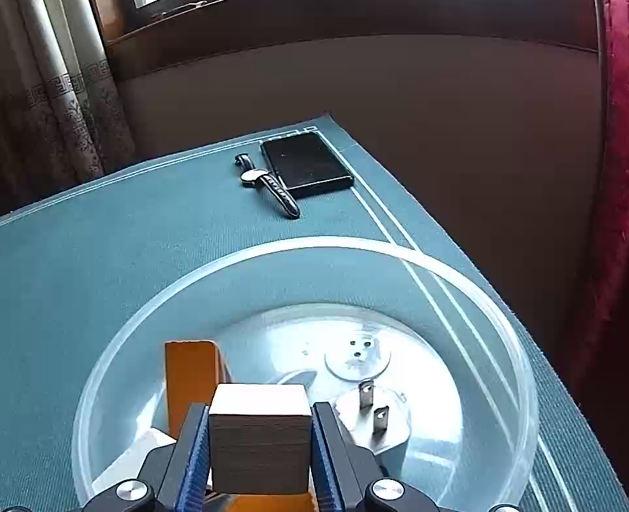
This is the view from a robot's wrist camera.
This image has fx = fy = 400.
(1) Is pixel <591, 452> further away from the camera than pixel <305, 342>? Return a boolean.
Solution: false
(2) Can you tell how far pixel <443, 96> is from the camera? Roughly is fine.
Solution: 62 cm
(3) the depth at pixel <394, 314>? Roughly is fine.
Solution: 25 cm
